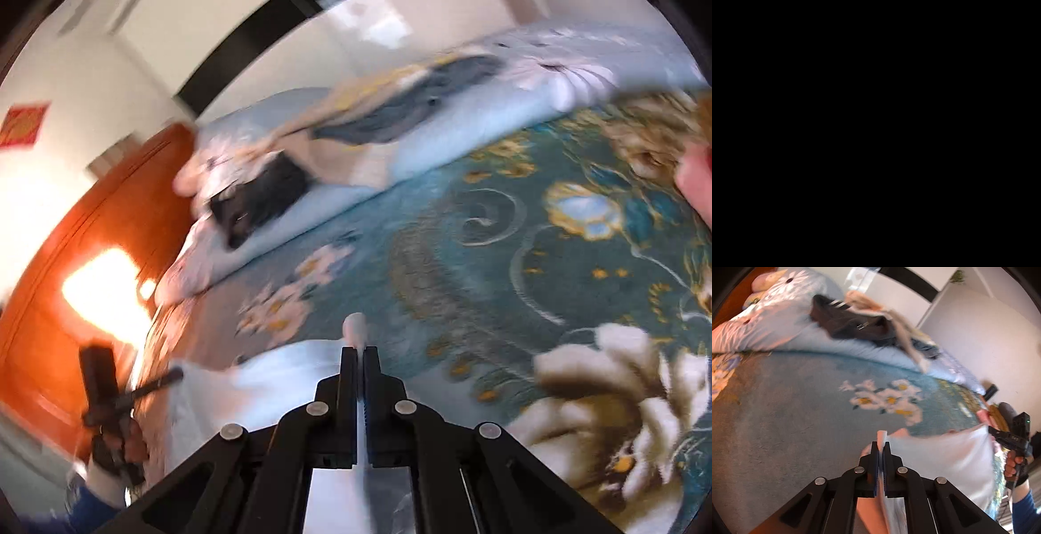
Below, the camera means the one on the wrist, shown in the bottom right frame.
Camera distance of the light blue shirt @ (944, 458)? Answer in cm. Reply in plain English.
Measured from the camera, the light blue shirt @ (944, 458) is 22.5 cm away.
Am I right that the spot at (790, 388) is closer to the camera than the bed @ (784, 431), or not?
No
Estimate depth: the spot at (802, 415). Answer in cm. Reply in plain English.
The camera sees the spot at (802, 415) at a depth of 16.8 cm.
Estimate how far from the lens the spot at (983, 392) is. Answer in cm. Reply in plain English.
The spot at (983, 392) is at a depth of 93.6 cm.
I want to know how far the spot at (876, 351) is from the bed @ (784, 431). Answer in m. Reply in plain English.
The straight-line distance between the spot at (876, 351) and the bed @ (784, 431) is 0.300 m.
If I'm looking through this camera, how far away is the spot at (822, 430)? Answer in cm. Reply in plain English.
Seen from the camera, the spot at (822, 430) lies at a depth of 16.9 cm.
